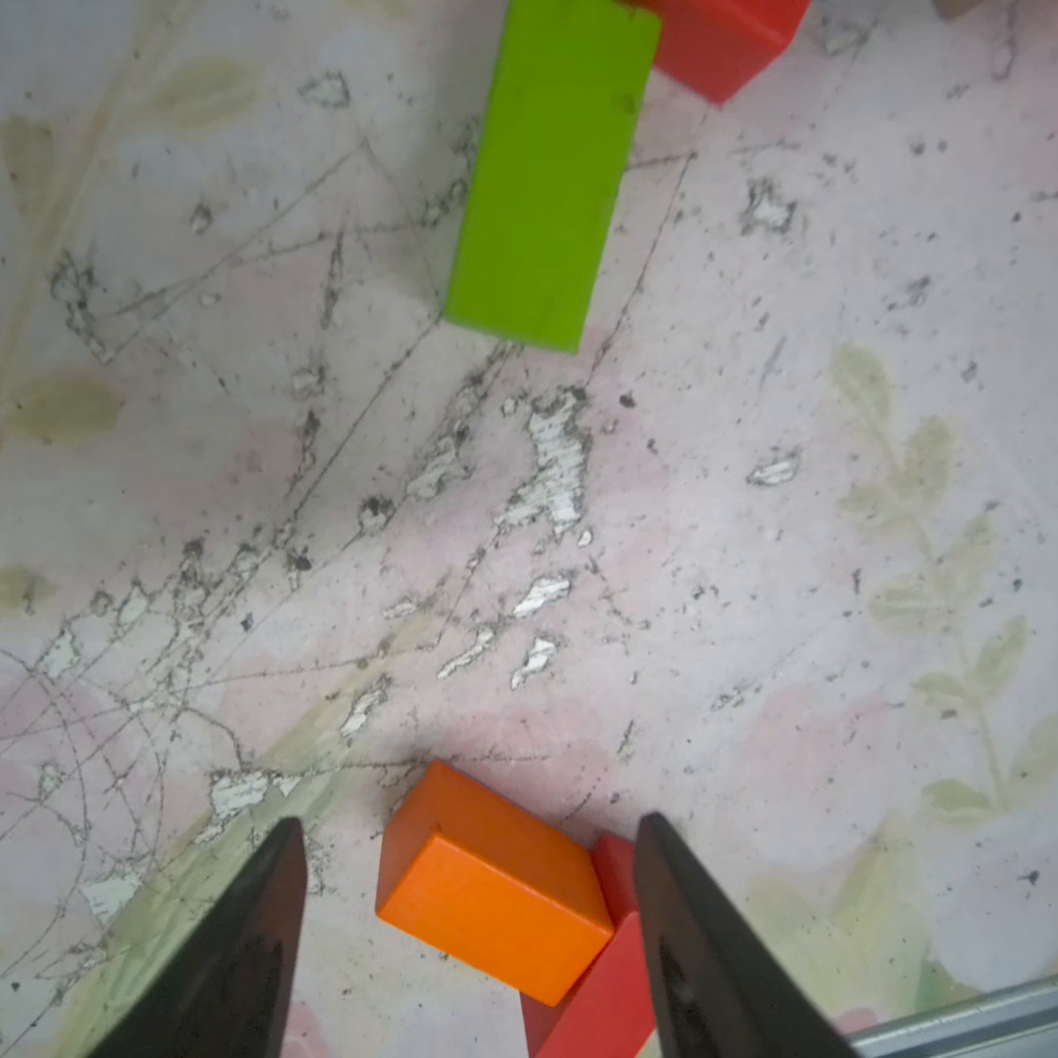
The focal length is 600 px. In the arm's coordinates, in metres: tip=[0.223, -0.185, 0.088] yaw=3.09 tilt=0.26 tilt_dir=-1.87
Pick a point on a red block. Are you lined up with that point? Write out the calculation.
Red block: pixel (603, 1019)
Going straight down, the gripper lands at: (455, 642)
Error right in the image: about 0.040 m
Error up in the image: about -0.099 m
Image right, in the arm's axes = (cos(yaw), sin(yaw)) = (cos(3.09), sin(3.09)) = (-0.999, 0.052)
Image up, in the arm's axes = (-sin(yaw), cos(yaw)) = (-0.052, -0.999)
Move = error right * image right + error up * image up = 0.040 * (-0.999, 0.052) + (-0.099) * (-0.052, -0.999) = (-0.035, 0.101) m
New position = tip + move = (0.223, -0.185) + (-0.035, 0.101) = (0.188, -0.084) m
Distance to move = sqrt((-0.035)^2 + 0.101^2) = 0.107 m
Lined up (within 0.02 m)? 0.107 >= 0.02, so no
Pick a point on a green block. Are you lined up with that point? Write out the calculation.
Green block: pixel (574, 63)
Going straight down, the gripper lands at: (455, 642)
Error right in the image: about 0.023 m
Error up in the image: about 0.124 m
Image right, in the arm's axes = (cos(yaw), sin(yaw)) = (cos(3.09), sin(3.09)) = (-0.999, 0.052)
Image up, in the arm's axes = (-sin(yaw), cos(yaw)) = (-0.052, -0.999)
Move = error right * image right + error up * image up = 0.023 * (-0.999, 0.052) + 0.124 * (-0.052, -0.999) = (-0.029, -0.123) m
New position = tip + move = (0.223, -0.185) + (-0.029, -0.123) = (0.194, -0.308) m
Distance to move = sqrt((-0.029)^2 + (-0.123)^2) = 0.126 m
Lined up (within 0.02 m)? 0.126 >= 0.02, so no
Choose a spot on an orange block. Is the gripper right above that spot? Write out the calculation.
Orange block: pixel (486, 883)
Going straight down, the gripper lands at: (455, 642)
Error right in the image: about 0.007 m
Error up in the image: about -0.052 m
Image right, in the arm's axes = (cos(yaw), sin(yaw)) = (cos(3.09), sin(3.09)) = (-0.999, 0.052)
Image up, in the arm's axes = (-sin(yaw), cos(yaw)) = (-0.052, -0.999)
Move = error right * image right + error up * image up = 0.007 * (-0.999, 0.052) + (-0.052) * (-0.052, -0.999) = (-0.004, 0.052) m
New position = tip + move = (0.223, -0.185) + (-0.004, 0.052) = (0.219, -0.133) m
Distance to move = sqrt((-0.004)^2 + 0.052^2) = 0.052 m
Lined up (within 0.02 m)? 0.052 >= 0.02, so no
